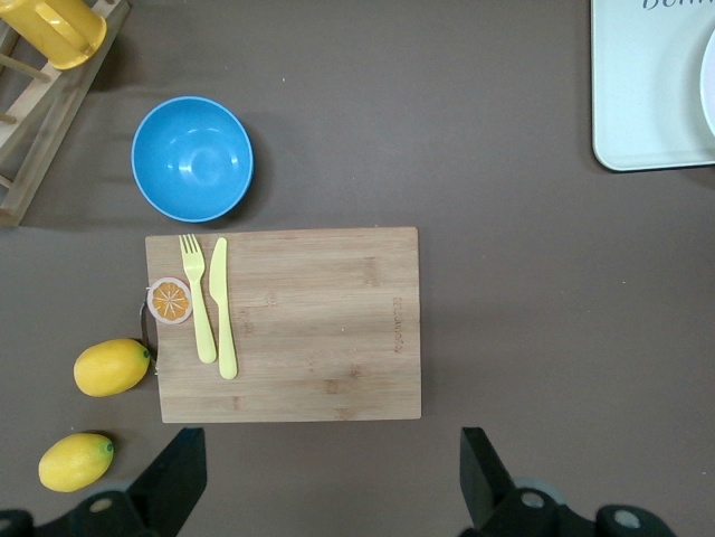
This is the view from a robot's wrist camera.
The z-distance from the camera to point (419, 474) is 56 centimeters.
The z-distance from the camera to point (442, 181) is 52 centimeters.
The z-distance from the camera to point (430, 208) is 52 centimeters.
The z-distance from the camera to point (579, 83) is 50 centimeters.
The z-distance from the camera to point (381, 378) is 54 centimeters.
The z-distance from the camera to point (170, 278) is 53 centimeters.
